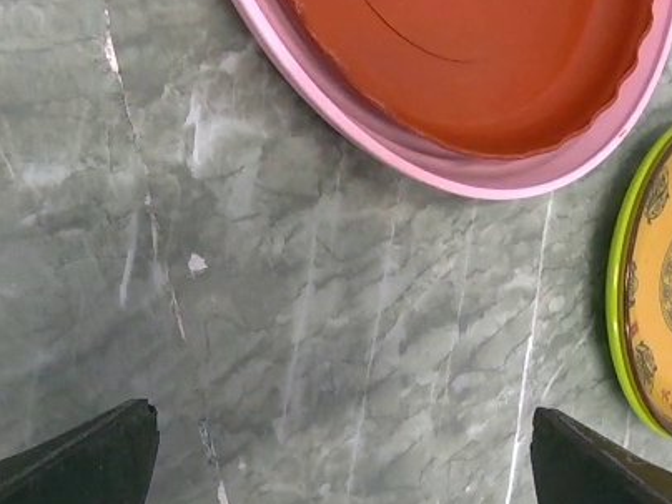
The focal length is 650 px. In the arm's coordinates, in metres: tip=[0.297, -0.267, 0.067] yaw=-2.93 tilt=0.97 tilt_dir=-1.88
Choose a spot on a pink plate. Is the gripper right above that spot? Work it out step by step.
Pink plate: at (338, 105)
Where the gripper would land: (243, 388)
Gap right in the image ≈ 0.011 m
Gap up in the image ≈ 0.076 m
Image right, in the arm's axes = (cos(yaw), sin(yaw)) = (cos(-2.93), sin(-2.93)) = (-0.978, -0.210)
Image up, in the arm's axes = (-sin(yaw), cos(yaw)) = (0.210, -0.978)
Move = gap right · image right + gap up · image up = 0.011 · (-0.978, -0.210) + 0.076 · (0.210, -0.978) = (0.005, -0.077) m
New position = tip + move = (0.297, -0.267) + (0.005, -0.077) = (0.302, -0.344) m
Length of the move = √(0.005² + (-0.077)²) = 0.077 m
Lined up (within 0.02 m)? 0.077 ≥ 0.02, so no
